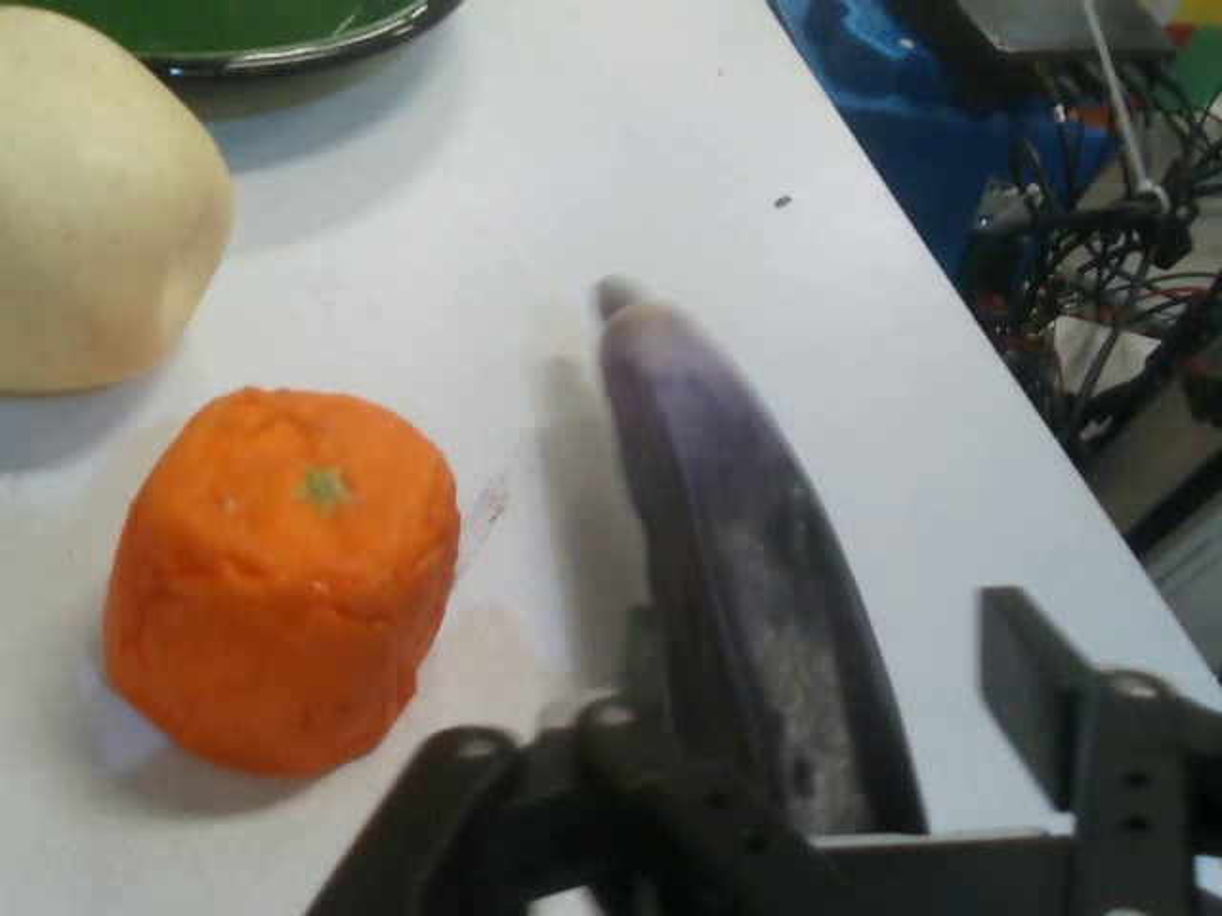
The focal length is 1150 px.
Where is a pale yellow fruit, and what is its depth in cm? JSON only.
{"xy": [84, 201], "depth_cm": 21.1}
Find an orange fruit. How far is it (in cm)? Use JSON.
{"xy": [289, 571], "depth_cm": 18.4}
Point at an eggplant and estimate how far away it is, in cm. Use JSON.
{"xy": [726, 479], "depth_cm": 23.0}
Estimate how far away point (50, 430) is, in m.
0.244
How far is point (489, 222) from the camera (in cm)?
32.7
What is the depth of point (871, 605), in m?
0.281
